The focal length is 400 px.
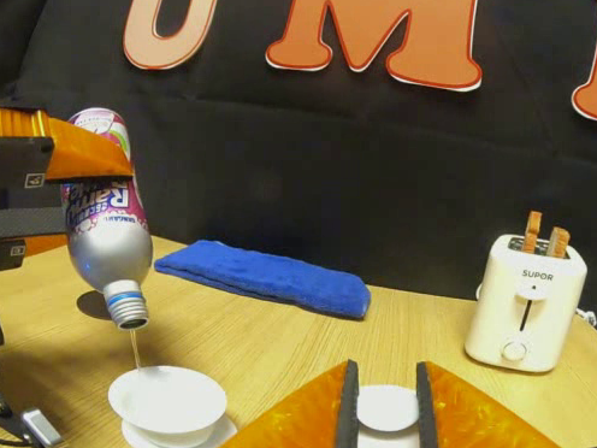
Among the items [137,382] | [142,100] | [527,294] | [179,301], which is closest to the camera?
[137,382]

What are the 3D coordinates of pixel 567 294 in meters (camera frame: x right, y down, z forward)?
(0.289, 0.096, 0.340)

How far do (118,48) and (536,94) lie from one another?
86.3cm

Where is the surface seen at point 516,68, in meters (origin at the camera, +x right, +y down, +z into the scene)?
(0.320, -0.269, 0.465)

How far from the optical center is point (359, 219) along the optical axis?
65.2 cm

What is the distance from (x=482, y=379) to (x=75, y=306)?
1.756ft

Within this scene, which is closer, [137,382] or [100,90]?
[137,382]

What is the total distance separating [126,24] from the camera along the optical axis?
70.6cm

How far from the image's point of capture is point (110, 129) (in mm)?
289

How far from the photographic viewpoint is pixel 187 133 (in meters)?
0.723

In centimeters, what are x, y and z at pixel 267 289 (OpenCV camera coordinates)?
(-5.2, 11.8, 60.5)

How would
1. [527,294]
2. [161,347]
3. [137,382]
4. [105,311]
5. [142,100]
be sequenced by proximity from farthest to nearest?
[142,100] → [105,311] → [161,347] → [527,294] → [137,382]

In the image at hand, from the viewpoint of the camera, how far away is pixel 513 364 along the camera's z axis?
0.384 m

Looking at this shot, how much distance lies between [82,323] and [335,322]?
1.187 ft

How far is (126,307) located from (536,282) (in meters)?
0.392

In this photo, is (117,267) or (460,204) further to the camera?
(460,204)

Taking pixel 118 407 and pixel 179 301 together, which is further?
pixel 179 301

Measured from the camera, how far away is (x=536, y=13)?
1.379 ft

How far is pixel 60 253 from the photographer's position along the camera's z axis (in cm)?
62.6

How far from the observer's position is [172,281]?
0.621 meters

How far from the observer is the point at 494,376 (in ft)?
1.278

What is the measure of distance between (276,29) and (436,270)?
1.854 feet

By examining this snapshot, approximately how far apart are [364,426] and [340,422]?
0.42 inches
